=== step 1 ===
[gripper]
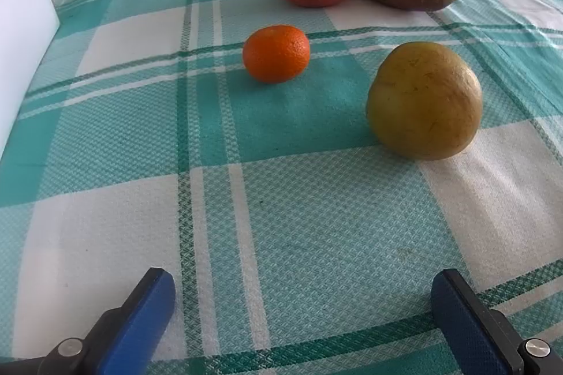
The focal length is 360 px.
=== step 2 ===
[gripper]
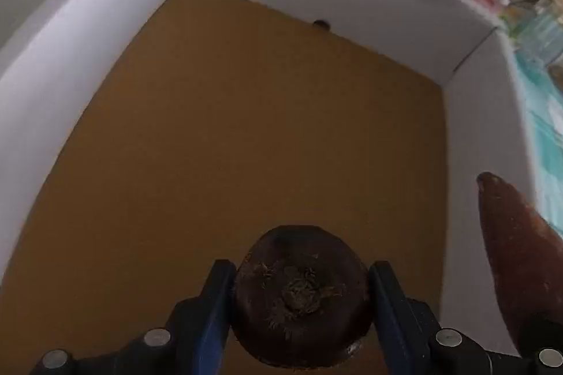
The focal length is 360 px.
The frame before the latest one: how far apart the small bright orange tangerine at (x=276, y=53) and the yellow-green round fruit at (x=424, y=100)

Approx. 7.9 cm

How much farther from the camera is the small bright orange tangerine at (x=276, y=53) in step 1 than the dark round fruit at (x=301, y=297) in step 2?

7.7 cm

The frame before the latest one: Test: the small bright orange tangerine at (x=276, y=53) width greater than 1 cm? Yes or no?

Yes

